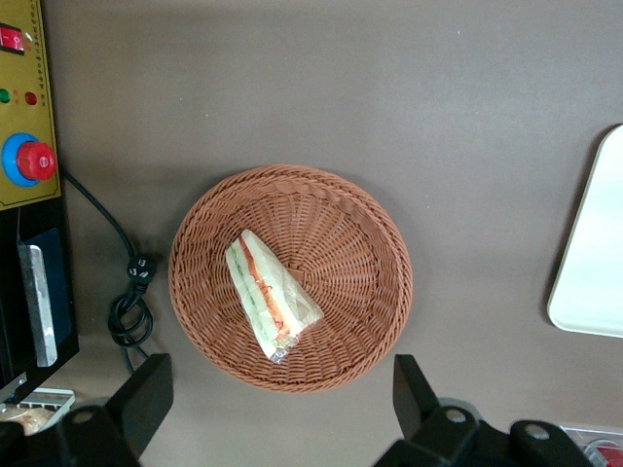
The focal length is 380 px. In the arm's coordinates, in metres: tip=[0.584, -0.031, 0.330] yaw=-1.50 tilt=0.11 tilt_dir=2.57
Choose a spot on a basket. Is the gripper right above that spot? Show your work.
Basket: at (340, 244)
Where the gripper would land: (319, 216)
Error right in the picture ≈ 0.026 m
Error up in the picture ≈ -0.037 m
Picture right, in the arm's axes = (cos(yaw), sin(yaw)) = (cos(-1.50), sin(-1.50)) = (0.071, -0.997)
Picture up, in the arm's axes = (-sin(yaw), cos(yaw)) = (0.997, 0.071)
Move = error right × picture right + error up × picture up = 0.026 × (0.071, -0.997) + (-0.037) × (0.997, 0.071) = (-0.035, -0.029) m
Target = tip + move = (0.584, -0.031) + (-0.035, -0.029) = (0.549, -0.060) m
Distance to move = √((-0.035)² + (-0.029)²) = 0.045 m
Lined up (within 0.02 m)? 0.045 ≥ 0.02, so no
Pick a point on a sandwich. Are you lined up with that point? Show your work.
Sandwich: at (268, 293)
Where the gripper would land: (319, 216)
Error right in the picture ≈ -0.053 m
Error up in the picture ≈ -0.069 m
Picture right, in the arm's axes = (cos(yaw), sin(yaw)) = (cos(-1.50), sin(-1.50)) = (0.071, -0.997)
Picture up, in the arm's axes = (-sin(yaw), cos(yaw)) = (0.997, 0.071)
Move = error right × picture right + error up × picture up = -0.053 × (0.071, -0.997) + (-0.069) × (0.997, 0.071) = (-0.073, 0.048) m
Target = tip + move = (0.584, -0.031) + (-0.073, 0.048) = (0.511, 0.017) m
Distance to move = √((-0.073)² + 0.048²) = 0.087 m
Lined up (within 0.02 m)? 0.087 ≥ 0.02, so no
